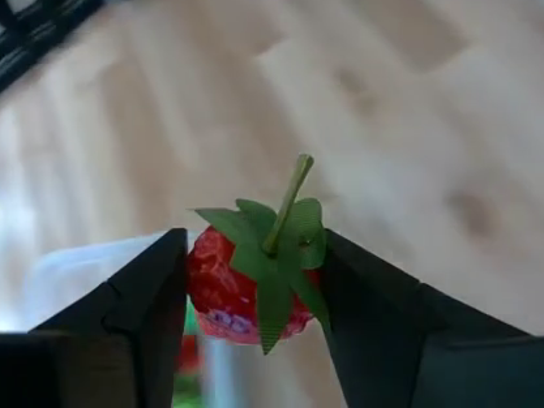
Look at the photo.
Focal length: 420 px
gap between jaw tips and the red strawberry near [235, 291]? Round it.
approx. 1 inch

